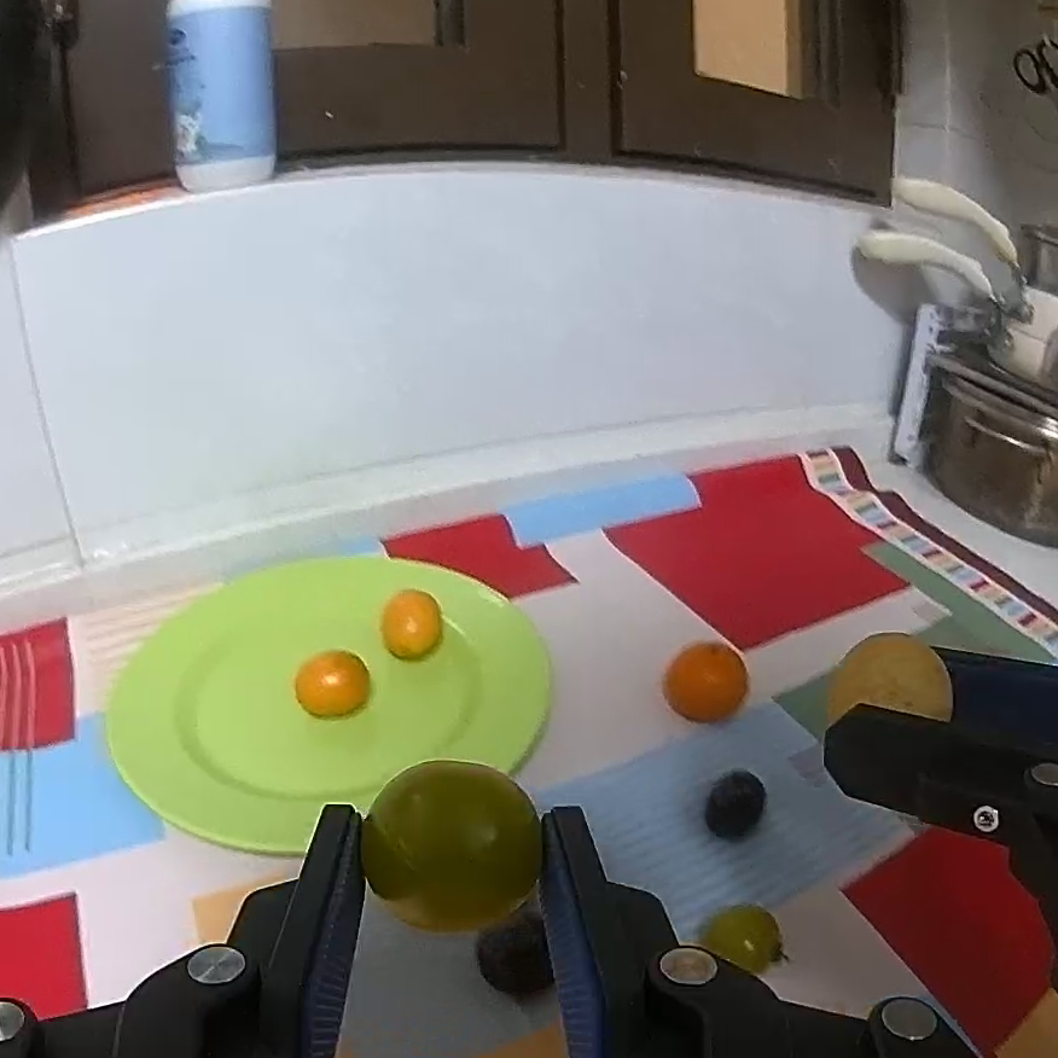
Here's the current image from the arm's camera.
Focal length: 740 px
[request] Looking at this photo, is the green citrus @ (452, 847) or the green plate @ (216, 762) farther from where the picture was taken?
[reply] the green plate
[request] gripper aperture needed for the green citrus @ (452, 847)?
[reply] about 2.7 centimeters
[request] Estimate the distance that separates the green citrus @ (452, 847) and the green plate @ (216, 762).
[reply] about 24.9 centimeters
